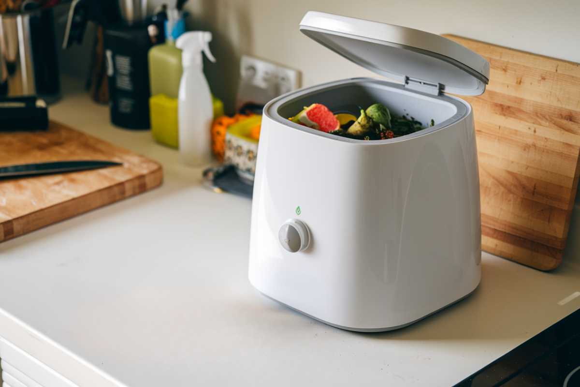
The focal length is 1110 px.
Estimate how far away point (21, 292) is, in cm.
165.7
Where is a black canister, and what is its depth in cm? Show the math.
Position in the image: (128, 74)
Edges: (124, 24), (131, 128)
Size in pixels = √((131 - 124)² + (128 - 24)²) = 104 px
Physical size ≈ 20.2 cm
Depth = focal length × physical size / size in pixels = 1110 × 20.2 / 104 = 215.6 cm
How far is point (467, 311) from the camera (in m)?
1.638
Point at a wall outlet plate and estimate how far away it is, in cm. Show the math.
Position in the image: (269, 75)
Edges: (240, 65), (299, 86)
Size in pixels = √((299 - 240)² + (86 - 65)²) = 63 px
Physical size ≈ 11.7 cm
Depth = focal length × physical size / size in pixels = 1110 × 11.7 / 63 = 206.1 cm
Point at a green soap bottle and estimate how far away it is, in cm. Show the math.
Position in the image: (165, 82)
Edges: (162, 142), (170, 10)
Size in pixels = √((170 - 162)² + (142 - 10)²) = 132 px
Physical size ≈ 24.9 cm
Depth = focal length × physical size / size in pixels = 1110 × 24.9 / 132 = 209.4 cm
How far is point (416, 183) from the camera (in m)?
1.527
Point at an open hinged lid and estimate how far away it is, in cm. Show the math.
Position in the image: (400, 52)
Edges: (301, 21), (487, 81)
Size in pixels = √((487 - 301)² + (81 - 21)²) = 195 px
Physical size ≈ 27.9 cm
Depth = focal length × physical size / size in pixels = 1110 × 27.9 / 195 = 158.8 cm
